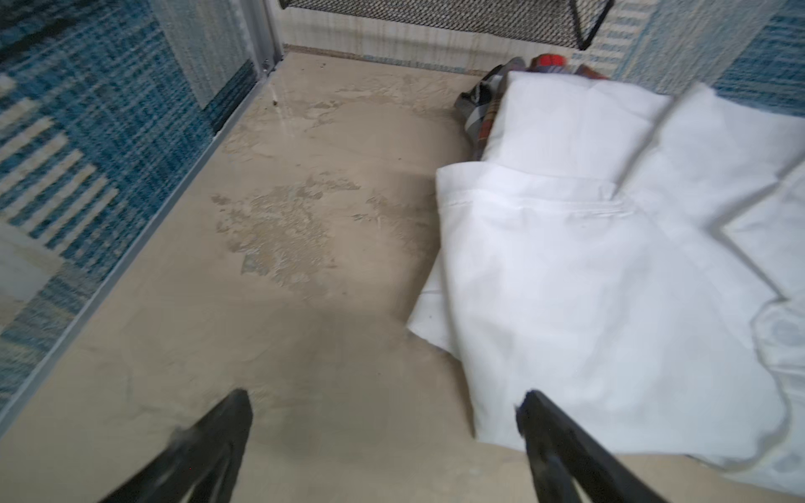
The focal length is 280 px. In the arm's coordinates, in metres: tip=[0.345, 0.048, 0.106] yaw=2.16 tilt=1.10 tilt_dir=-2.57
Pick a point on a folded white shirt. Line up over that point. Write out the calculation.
Folded white shirt: pixel (588, 283)
Spot straight below the gripper: (389, 430)
Gap right in the image ~ 0.115 m
Gap up in the image ~ 0.065 m
Image right, in the arm's axes = (cos(yaw), sin(yaw)) = (cos(2.16), sin(2.16)) = (-0.556, 0.831)
Image up, in the arm's axes = (-sin(yaw), cos(yaw)) = (-0.831, -0.556)
Move = gap right * image right + gap up * image up = 0.115 * (-0.556, 0.831) + 0.065 * (-0.831, -0.556) = (-0.118, 0.059) m
Goal = tip + move = (0.345, 0.048) + (-0.118, 0.059) = (0.227, 0.107) m
Length of the move = sqrt((-0.118)**2 + 0.059**2) = 0.132 m
Lined up before moving (within 0.02 m)? 0.132 >= 0.02, so no
